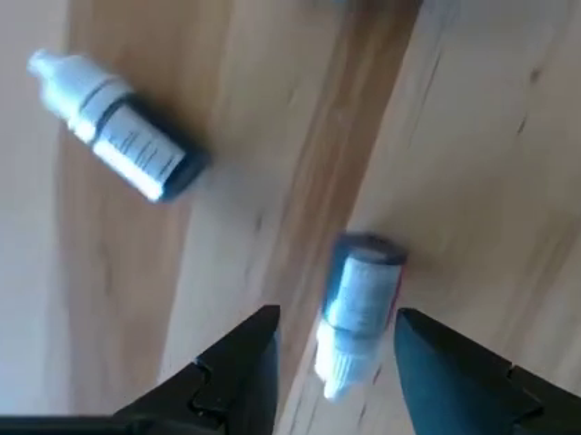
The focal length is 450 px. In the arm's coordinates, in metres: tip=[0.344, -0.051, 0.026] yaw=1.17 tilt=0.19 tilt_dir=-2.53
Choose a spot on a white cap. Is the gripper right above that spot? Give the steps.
White cap: pixel (347, 358)
Where the gripper would land: (348, 319)
Offset right in the image ≈ 0.000 m
Offset up in the image ≈ -0.012 m
Image right, in the arm's axes = (cos(yaw), sin(yaw)) = (cos(1.17), sin(1.17)) = (0.390, 0.921)
Image up, in the arm's axes = (-sin(yaw), cos(yaw)) = (-0.921, 0.390)
Move = offset right × image right + offset up × image up = 0.000 × (0.390, 0.921) + (-0.012) × (-0.921, 0.390) = (0.011, -0.005) m
New position = tip + move = (0.344, -0.051) + (0.011, -0.005) = (0.355, -0.056) m
Length of the move = √(0.011² + (-0.005)²) = 0.012 m
Lined up (within 0.02 m)? 0.012 < 0.02, so yes
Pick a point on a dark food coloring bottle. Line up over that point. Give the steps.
Dark food coloring bottle: pixel (131, 138)
Where the gripper would land: (348, 319)
Offset right in the image ≈ -0.053 m
Offset up in the image ≈ 0.046 m
Image right, in the arm's axes = (cos(yaw), sin(yaw)) = (cos(1.17), sin(1.17)) = (0.390, 0.921)
Image up, in the arm's axes = (-sin(yaw), cos(yaw)) = (-0.921, 0.390)
Move = offset right × image right + offset up × image up = -0.053 × (0.390, 0.921) + 0.046 × (-0.921, 0.390) = (-0.063, -0.031) m
New position = tip + move = (0.344, -0.051) + (-0.063, -0.031) = (0.281, -0.082) m
Length of the move = √((-0.063)² + (-0.031)²) = 0.070 m
Lined up to begin with (within 0.02 m)? 0.070 ≥ 0.02, so no
